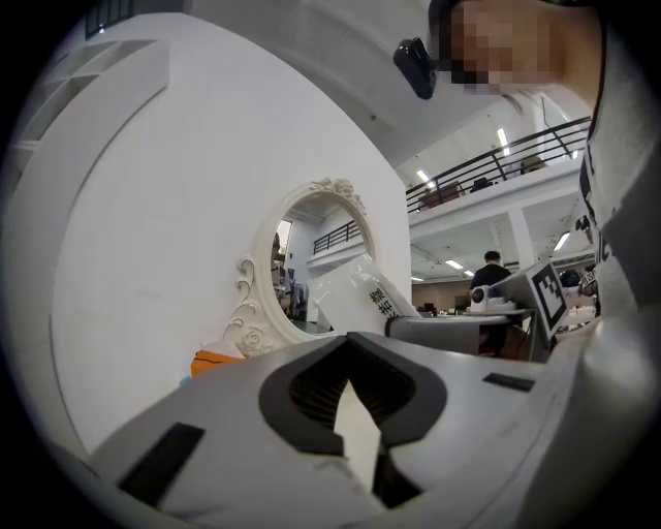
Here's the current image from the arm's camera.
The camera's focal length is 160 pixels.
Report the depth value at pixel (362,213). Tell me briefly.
Somewhere near 72.6 centimetres.
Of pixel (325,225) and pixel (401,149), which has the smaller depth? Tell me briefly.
Going with pixel (325,225).
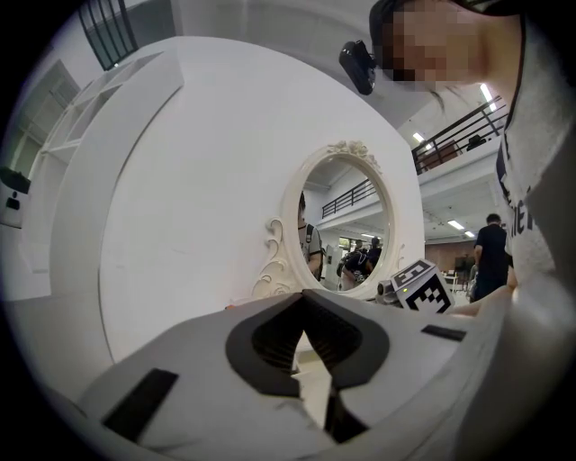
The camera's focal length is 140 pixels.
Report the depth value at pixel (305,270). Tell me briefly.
Somewhere near 42.0 centimetres.
